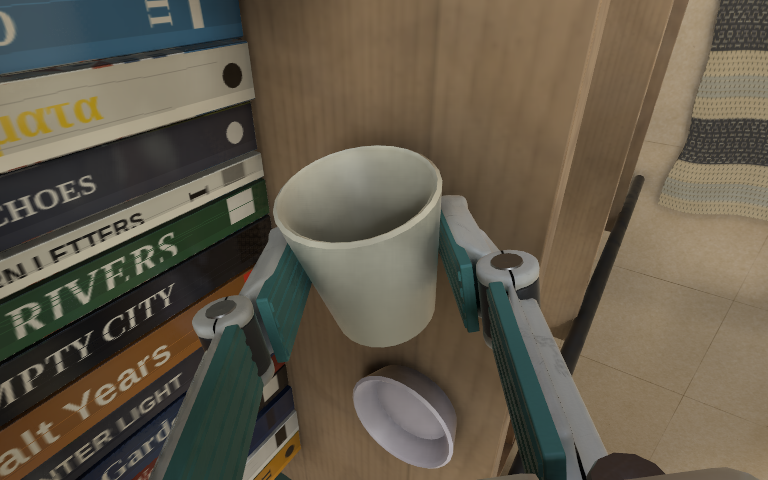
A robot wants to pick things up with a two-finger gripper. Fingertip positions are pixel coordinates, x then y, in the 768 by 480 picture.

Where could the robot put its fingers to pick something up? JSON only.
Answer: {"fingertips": [[358, 360], [472, 451]]}

